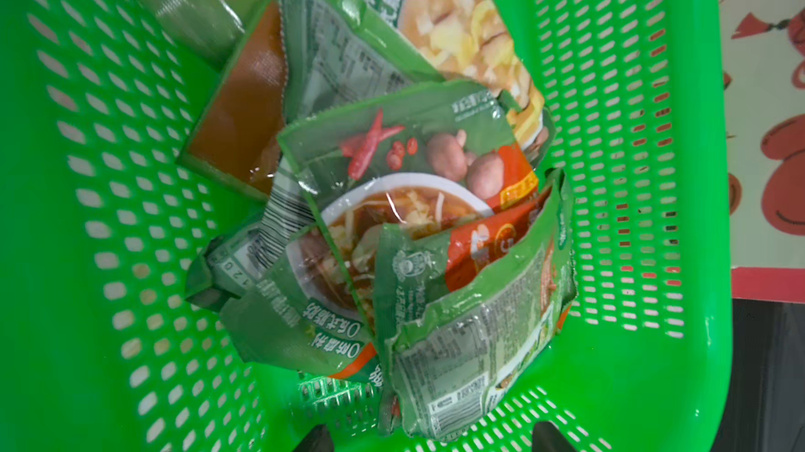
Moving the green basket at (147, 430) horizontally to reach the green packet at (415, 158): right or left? right
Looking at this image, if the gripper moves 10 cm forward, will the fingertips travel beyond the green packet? Yes.
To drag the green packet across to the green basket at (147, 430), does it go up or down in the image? down
